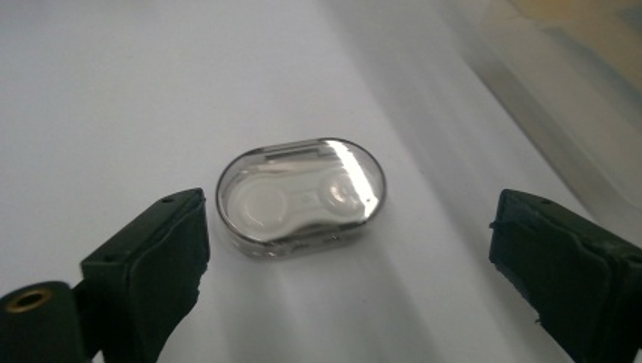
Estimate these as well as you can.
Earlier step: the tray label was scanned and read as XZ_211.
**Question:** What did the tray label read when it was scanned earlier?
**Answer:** The tray label read XZ_211.

**Question:** Is the point at x=397, y=47 nearer to the camera than the case at x=302, y=197, or the other way round?
**Answer:** The case at x=302, y=197.

**Question:** Need the camera-distance difference: the point at x=579, y=147 minus the point at x=553, y=322.
**Answer:** About 92 mm.

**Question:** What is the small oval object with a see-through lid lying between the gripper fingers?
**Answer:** A contact lens case

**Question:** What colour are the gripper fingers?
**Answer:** Black

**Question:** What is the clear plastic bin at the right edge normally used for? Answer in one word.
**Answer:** Storage

